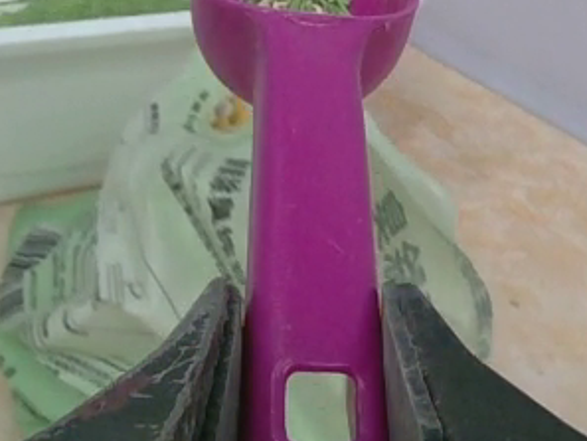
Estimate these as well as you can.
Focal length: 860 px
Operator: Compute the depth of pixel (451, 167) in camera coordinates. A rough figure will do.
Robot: I'd estimate 65 cm.
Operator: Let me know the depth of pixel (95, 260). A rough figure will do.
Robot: About 37 cm.
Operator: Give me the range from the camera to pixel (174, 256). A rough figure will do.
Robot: It's about 33 cm away.
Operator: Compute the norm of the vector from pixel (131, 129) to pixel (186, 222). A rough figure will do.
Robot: Best guess: 10 cm.
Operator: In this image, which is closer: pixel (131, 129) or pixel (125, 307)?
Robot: That would be pixel (125, 307).
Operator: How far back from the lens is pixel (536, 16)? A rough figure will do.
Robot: I'd say 71 cm.
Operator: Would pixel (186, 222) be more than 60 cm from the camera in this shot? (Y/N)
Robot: N
